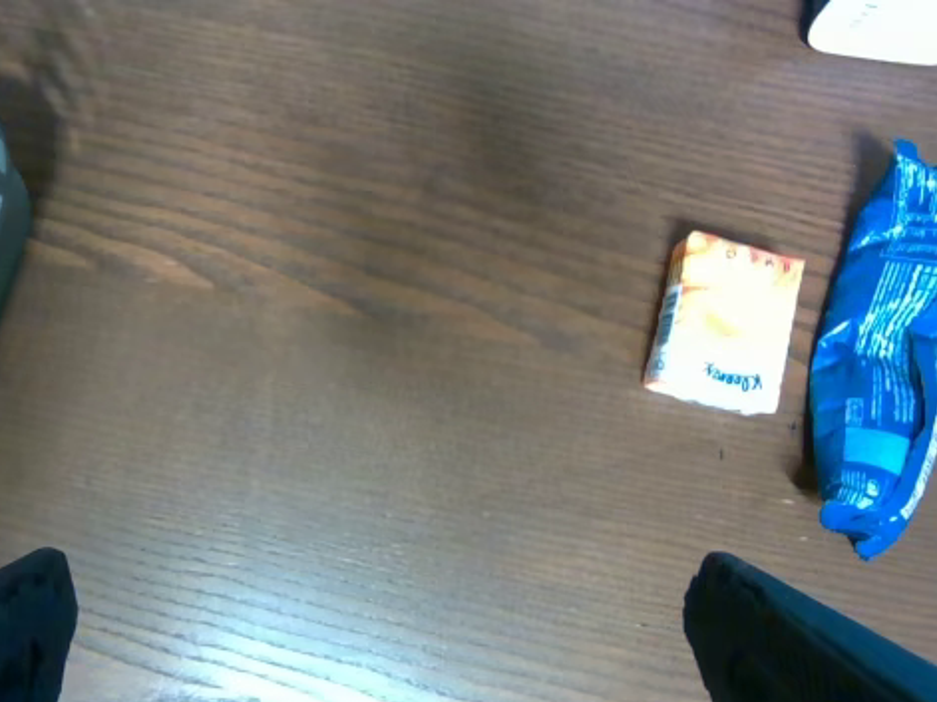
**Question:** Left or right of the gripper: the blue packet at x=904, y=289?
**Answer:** right

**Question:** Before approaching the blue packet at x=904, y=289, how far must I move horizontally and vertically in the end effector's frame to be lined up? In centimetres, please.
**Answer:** 24.7 centimeters right, 3.0 centimeters down

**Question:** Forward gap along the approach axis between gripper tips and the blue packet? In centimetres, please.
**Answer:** 21.4 centimeters

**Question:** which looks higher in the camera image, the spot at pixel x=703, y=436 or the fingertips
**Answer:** the spot at pixel x=703, y=436

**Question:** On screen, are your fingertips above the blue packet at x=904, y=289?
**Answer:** no

